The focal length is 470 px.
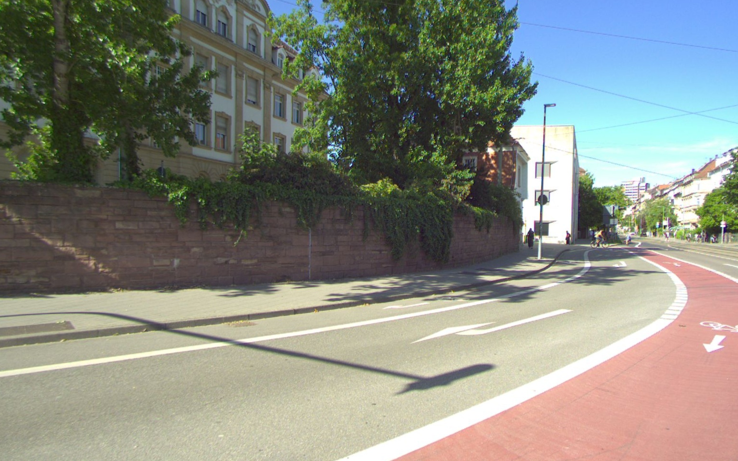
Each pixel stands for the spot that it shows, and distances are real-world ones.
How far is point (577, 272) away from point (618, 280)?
3781 mm

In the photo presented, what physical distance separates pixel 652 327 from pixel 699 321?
1.31 meters

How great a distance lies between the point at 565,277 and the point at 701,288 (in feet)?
14.9

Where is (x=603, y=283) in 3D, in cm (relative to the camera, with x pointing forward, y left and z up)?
(1489, -801, -161)

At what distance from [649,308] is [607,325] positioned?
260 cm

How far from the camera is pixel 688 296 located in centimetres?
1170

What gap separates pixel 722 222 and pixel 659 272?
75970mm

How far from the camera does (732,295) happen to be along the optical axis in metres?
11.9

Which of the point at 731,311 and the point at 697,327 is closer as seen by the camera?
the point at 697,327

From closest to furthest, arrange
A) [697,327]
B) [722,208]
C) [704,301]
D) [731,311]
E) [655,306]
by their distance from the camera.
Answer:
[697,327], [731,311], [655,306], [704,301], [722,208]

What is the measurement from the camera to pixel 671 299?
1117 centimetres

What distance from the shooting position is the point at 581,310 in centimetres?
961

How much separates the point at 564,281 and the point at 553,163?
46053mm

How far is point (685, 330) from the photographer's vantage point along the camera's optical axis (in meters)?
7.64

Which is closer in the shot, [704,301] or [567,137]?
[704,301]

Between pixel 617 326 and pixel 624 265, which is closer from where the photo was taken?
pixel 617 326

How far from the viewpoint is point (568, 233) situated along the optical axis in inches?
2184

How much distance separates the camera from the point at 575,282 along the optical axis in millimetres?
15211

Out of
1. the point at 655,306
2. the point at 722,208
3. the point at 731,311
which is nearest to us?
the point at 731,311

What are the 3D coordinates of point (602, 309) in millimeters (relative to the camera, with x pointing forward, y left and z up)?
(9752, -5223, -1577)

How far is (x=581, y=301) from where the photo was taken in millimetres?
10947

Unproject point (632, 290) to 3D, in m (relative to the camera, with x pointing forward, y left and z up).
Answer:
(12.94, -7.77, -1.60)

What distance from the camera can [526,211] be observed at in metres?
58.1
